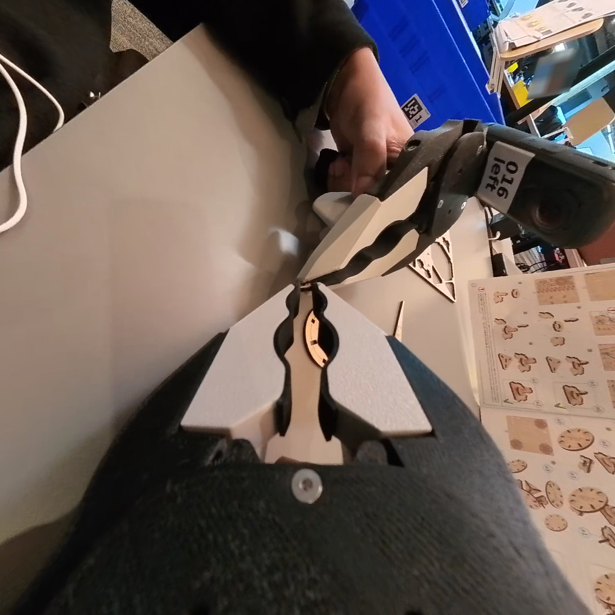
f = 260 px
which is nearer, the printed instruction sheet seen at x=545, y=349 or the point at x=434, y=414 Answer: Pretty sure it's the point at x=434, y=414.
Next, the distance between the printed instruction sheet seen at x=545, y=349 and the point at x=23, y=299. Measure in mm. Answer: I get 461 millimetres.
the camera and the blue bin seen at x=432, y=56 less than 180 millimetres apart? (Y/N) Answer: N
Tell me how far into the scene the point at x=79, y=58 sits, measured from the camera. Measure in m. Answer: The depth is 0.142 metres.
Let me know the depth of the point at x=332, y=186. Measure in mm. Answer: I'd estimate 222 millimetres.
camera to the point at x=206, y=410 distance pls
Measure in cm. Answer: The camera is 6.8 centimetres from the point at x=206, y=410.
